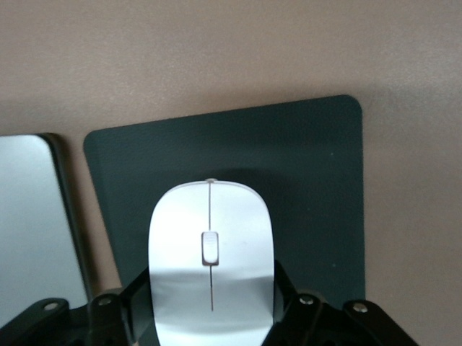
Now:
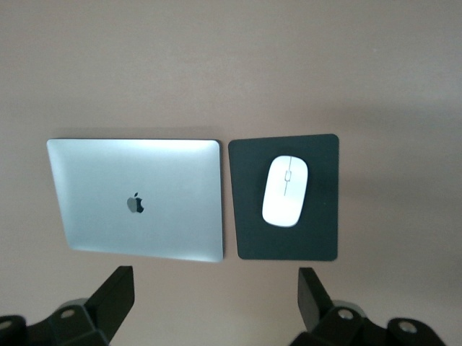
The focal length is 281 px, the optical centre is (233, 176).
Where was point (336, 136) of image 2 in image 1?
[356, 101]
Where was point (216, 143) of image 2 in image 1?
[41, 141]
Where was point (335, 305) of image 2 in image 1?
on the gripper
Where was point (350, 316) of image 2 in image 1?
on the gripper
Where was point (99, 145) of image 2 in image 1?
out of view
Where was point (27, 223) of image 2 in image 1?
out of view
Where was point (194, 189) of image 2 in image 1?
[10, 266]
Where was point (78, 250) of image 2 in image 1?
out of view
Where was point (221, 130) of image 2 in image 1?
[56, 108]
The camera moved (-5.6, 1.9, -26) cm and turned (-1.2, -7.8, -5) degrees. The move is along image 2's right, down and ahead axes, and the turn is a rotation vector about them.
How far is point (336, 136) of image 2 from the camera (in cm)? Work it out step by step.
Match in image 1: (356, 101)
Lens distortion: small
Corrected for the turn = (356, 101) rotated by (1.2, 7.8, 5) degrees = (413, 102)
Parallax in x = 413 − 336 = 77 px
Pixels from centre = 413 − 233 = 180 px
Depth = (focal length × move right − pixels from centre × move ahead) ÷ parallax = (281 × (-5.6) − 180 × (-26)) ÷ 77 = (-1573.6 − (-4680)) ÷ 77 = 3106.4 ÷ 77 = 40.3 cm
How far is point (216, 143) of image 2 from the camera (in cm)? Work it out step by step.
Match in image 1: (41, 141)
Lens distortion: small
Corrected for the turn = (41, 141) rotated by (1.2, 7.8, 5) degrees = (96, 124)
Parallax in x = 96 − 216 = -120 px
Pixels from centre = 96 − 233 = -137 px
Depth = (focal length × move right − pixels from centre × move ahead) ÷ parallax = (281 × (-5.6) − (-137) × (-26)) ÷ (-120) = (-1573.6 − 3562) ÷ (-120) = -5135.6 ÷ (-120) = 42.8 cm
